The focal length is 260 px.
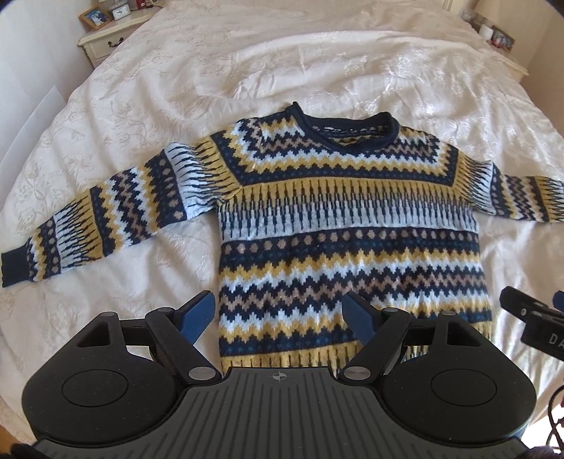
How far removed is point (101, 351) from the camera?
0.202 ft

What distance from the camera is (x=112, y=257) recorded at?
0.316 meters

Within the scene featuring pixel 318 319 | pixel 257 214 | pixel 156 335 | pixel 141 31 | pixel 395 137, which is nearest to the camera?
pixel 156 335

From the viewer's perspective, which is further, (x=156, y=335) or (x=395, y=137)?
(x=395, y=137)

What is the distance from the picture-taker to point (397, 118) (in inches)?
17.47

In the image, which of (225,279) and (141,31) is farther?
(141,31)

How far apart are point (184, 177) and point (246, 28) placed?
62.4 cm

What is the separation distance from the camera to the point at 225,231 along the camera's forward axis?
337 millimetres

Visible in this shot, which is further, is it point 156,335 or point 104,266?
point 104,266

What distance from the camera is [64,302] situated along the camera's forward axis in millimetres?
280

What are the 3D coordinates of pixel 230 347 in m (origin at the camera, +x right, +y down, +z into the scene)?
(-0.056, 0.129, 0.279)

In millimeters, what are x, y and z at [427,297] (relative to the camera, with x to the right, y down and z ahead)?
(196, 81, 301)

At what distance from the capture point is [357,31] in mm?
595

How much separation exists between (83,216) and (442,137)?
26.12 inches

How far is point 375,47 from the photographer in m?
0.587

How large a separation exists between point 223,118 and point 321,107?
0.180 meters

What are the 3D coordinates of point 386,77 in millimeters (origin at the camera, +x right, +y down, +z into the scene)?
(244, -356, 482)

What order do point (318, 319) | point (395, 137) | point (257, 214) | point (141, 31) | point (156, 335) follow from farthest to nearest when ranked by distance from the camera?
point (141, 31) → point (395, 137) → point (257, 214) → point (318, 319) → point (156, 335)

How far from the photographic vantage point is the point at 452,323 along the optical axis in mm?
79

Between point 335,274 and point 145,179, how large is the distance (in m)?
0.301

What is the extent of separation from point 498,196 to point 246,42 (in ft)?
2.339

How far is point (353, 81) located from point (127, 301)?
0.578 m

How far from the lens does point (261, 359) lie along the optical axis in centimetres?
28.1
